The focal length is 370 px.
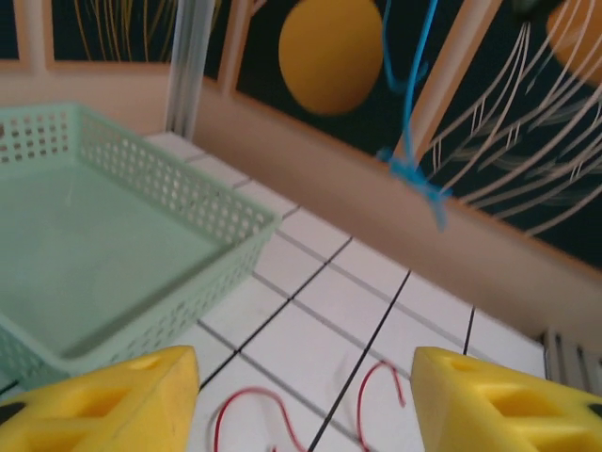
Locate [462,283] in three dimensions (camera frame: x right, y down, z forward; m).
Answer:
(0.255, 0.087, 0.580)

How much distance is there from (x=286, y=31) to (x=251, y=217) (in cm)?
34.4

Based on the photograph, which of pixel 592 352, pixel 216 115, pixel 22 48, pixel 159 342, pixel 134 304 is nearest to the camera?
pixel 159 342

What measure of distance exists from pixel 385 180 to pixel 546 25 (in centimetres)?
27.3

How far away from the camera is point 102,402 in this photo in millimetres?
72

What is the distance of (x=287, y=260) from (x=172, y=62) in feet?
1.443

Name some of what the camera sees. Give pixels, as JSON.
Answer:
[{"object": "thin red cable", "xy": [245, 392]}]

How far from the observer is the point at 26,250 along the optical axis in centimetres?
36.3

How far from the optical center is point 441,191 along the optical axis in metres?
0.552

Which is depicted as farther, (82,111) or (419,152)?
(419,152)

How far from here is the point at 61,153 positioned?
49.2cm

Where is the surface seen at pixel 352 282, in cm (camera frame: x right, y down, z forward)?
(7.0, 7.1, 49.0)

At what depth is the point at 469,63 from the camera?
482mm

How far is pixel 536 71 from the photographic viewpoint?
1.476 feet

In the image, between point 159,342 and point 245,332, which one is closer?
point 159,342

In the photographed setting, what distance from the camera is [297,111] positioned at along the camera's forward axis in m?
0.624

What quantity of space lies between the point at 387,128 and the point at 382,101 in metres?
0.040

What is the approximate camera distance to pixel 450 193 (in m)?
0.547
